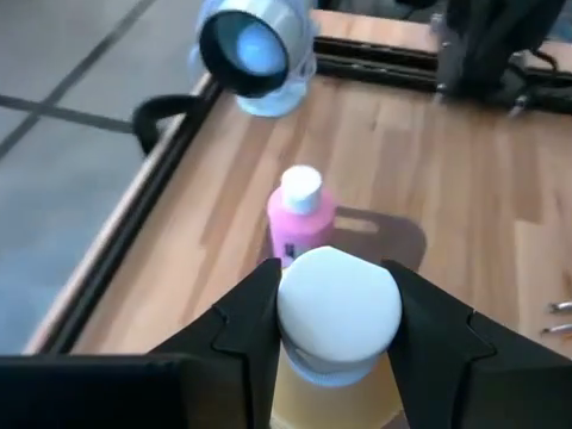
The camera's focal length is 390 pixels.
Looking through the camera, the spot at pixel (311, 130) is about 53.6 centimeters away.
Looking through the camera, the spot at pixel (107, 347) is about 36.9 centimeters away.
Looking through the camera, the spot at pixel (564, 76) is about 55.8 centimeters away.
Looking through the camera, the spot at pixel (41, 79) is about 212.9 centimeters away.
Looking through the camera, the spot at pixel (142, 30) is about 240.1 centimeters away.
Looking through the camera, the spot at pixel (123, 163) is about 168.6 centimeters away.
